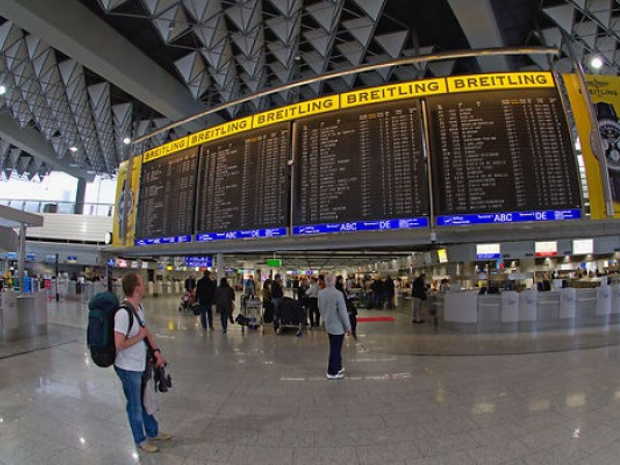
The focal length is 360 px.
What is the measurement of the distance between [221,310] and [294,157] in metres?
4.60

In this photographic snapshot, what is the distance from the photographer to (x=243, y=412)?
158 inches

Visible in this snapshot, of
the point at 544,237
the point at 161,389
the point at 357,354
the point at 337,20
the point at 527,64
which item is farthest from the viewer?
the point at 527,64

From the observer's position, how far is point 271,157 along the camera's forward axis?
9.15 metres

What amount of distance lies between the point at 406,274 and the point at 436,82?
16.8m

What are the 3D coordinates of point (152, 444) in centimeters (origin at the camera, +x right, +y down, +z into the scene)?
(-137, 184, 323)

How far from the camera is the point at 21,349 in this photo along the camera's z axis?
762cm

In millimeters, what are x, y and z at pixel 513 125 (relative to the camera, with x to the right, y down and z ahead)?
(4253, -2226, 7446)

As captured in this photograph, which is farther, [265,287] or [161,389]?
[265,287]

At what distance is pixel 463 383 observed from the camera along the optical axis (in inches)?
189

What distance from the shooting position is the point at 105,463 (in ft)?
9.78

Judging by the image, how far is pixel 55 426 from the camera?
3718 millimetres

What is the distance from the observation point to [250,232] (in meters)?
9.06

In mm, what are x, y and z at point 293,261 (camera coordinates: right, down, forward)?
(-966, 1732, 21569)

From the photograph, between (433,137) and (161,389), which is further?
(433,137)

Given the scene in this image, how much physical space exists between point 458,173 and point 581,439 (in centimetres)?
537

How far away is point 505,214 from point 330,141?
13.3 ft

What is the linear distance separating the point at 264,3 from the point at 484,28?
6.16 meters

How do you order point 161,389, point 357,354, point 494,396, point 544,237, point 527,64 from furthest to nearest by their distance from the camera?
point 527,64 → point 544,237 → point 357,354 → point 494,396 → point 161,389

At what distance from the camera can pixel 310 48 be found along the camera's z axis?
12.5 metres

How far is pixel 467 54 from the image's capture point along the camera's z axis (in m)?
6.64

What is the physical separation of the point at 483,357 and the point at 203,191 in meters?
7.89

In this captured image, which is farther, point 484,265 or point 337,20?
point 484,265
